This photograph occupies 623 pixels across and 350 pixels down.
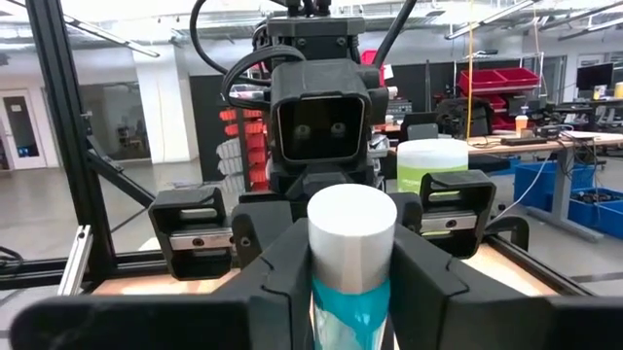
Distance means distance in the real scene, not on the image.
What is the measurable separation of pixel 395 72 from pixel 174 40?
336.0cm

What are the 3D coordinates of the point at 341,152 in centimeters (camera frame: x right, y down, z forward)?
(1.6, -1.4, 17.9)

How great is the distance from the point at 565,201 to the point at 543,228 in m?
0.278

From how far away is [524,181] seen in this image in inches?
115.41

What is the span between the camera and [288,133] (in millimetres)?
167

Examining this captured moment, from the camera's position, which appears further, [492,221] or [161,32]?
[161,32]

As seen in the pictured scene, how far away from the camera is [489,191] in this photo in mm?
168

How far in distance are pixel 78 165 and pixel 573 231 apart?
3.124 meters

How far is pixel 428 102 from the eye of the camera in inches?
177.68

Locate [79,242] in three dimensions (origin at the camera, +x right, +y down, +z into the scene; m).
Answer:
(-0.397, 0.113, 0.529)

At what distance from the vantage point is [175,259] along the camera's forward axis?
17.9cm

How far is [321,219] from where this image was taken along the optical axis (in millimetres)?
80

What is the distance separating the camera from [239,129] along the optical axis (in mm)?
2564

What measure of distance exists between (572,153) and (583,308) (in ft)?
10.207

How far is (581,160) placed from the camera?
2.583 meters

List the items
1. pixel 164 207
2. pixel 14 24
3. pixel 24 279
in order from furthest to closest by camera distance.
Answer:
pixel 14 24, pixel 24 279, pixel 164 207

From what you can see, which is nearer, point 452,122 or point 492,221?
point 492,221
